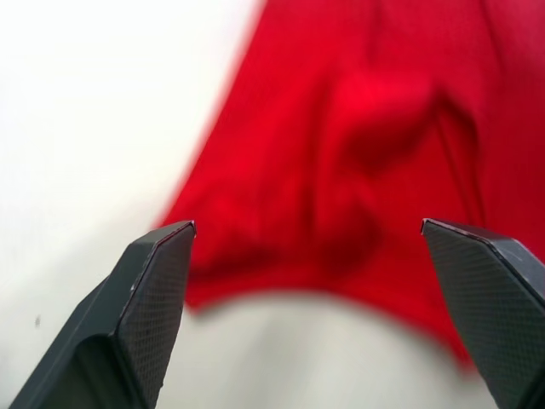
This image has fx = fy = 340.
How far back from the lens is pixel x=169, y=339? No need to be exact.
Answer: 0.08 m
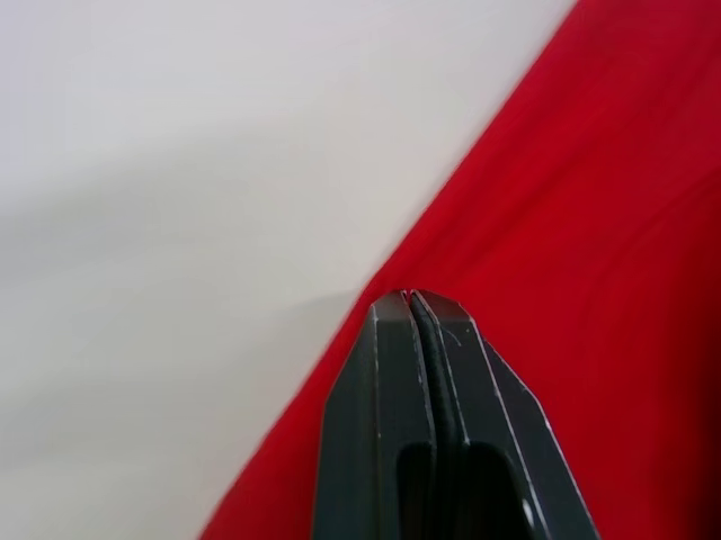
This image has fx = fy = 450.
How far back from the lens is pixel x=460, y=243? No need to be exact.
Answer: 0.11 m
